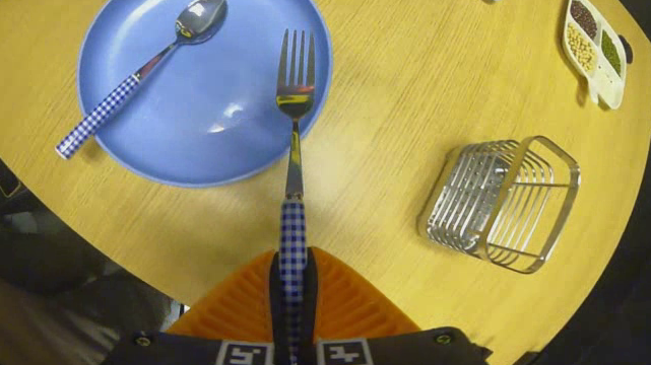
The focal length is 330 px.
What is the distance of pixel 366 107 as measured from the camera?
0.893 feet

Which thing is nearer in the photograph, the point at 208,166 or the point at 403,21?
the point at 208,166

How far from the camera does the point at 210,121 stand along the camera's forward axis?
24.1cm

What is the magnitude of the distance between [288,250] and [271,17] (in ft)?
0.717

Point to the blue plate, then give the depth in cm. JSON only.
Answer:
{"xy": [167, 141], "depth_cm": 23.3}

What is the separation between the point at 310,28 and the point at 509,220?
293 mm

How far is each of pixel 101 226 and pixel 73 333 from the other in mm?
157

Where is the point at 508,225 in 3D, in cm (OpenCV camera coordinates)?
(19.3, 6.1, 31.6)

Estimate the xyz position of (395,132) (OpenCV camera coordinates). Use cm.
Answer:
(6.1, -4.8, 27.9)

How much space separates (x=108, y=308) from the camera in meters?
0.340

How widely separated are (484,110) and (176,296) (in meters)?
0.346

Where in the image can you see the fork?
(295, 90)

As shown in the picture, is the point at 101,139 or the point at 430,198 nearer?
the point at 101,139

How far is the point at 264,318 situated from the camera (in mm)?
95

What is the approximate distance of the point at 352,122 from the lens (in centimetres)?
27.1

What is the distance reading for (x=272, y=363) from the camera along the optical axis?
0.223 ft

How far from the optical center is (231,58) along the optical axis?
240 mm

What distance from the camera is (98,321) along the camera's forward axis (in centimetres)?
29.0
